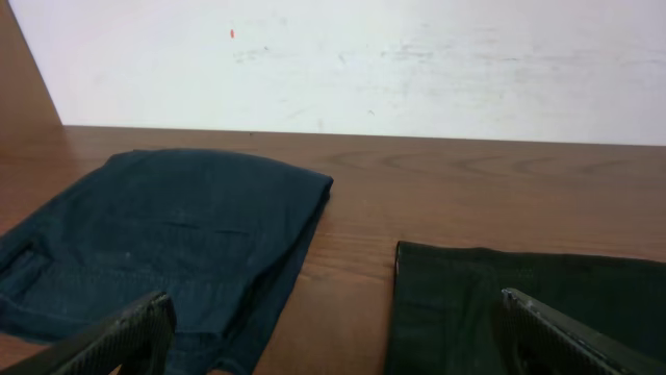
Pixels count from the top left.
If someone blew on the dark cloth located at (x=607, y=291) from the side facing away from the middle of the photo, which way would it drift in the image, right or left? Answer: left
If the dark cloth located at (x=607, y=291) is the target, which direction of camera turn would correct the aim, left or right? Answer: right
